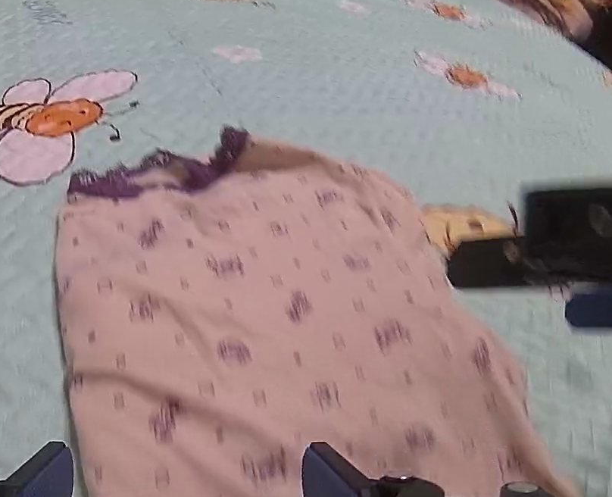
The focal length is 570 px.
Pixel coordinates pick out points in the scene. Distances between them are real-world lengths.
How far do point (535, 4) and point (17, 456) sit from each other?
189.7cm

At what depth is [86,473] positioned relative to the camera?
19.0cm

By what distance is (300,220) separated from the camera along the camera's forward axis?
334mm

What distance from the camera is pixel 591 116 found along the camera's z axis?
2.456 ft

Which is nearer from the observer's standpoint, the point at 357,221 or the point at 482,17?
the point at 357,221

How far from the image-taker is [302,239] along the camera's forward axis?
32.0cm

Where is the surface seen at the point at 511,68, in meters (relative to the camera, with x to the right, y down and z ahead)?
(0.327, -0.279, 0.805)

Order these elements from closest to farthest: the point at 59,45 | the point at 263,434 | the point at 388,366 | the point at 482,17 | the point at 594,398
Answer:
the point at 263,434
the point at 388,366
the point at 594,398
the point at 59,45
the point at 482,17

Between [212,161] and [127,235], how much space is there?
98mm

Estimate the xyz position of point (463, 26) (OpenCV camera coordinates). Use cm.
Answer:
(29.7, -39.7, 93.7)

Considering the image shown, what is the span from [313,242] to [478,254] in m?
0.142

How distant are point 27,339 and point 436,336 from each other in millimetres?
199

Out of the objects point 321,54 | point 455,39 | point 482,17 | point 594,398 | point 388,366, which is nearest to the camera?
point 388,366

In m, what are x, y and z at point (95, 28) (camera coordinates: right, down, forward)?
(-0.224, -0.255, 0.571)

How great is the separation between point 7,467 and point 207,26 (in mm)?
566

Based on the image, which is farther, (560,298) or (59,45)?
(59,45)

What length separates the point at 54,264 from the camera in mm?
287

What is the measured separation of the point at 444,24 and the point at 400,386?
82.3cm

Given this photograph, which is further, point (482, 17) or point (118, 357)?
point (482, 17)

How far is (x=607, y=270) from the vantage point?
15.0 centimetres

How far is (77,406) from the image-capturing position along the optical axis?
21.1 cm

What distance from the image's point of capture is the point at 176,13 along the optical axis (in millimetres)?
653

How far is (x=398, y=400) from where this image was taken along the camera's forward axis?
0.243 metres
